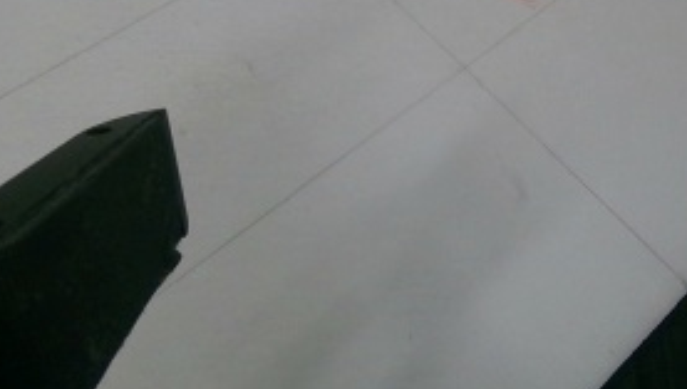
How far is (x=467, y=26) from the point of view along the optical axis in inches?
7.87

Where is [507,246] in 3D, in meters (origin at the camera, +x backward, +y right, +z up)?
(-0.168, 0.053, -0.017)

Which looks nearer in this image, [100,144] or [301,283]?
[100,144]

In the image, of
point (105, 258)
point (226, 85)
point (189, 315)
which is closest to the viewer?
point (105, 258)

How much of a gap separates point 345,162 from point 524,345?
0.266 ft

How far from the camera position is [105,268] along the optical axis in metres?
0.075

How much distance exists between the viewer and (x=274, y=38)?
20.0 cm

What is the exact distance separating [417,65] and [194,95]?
80 mm

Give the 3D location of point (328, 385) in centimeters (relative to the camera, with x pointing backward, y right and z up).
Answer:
(-15.6, -0.4, -5.4)

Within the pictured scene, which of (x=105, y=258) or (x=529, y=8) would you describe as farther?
(x=529, y=8)

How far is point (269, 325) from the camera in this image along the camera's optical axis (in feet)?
0.534

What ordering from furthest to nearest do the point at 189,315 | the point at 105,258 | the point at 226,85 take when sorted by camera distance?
the point at 226,85 > the point at 189,315 > the point at 105,258

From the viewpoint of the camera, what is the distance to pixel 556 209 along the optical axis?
17.2 centimetres

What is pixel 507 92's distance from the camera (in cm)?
18.9

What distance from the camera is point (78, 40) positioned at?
20.2 centimetres

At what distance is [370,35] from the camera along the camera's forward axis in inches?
7.85

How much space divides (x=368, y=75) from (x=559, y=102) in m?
0.070

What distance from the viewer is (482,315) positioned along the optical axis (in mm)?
161

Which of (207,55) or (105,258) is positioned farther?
(207,55)

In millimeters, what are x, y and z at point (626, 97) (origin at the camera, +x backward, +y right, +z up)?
(-186, 104, 36)

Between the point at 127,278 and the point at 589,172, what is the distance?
15.1 cm

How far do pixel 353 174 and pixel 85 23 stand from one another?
0.115 meters

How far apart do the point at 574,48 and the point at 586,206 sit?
6.5 cm
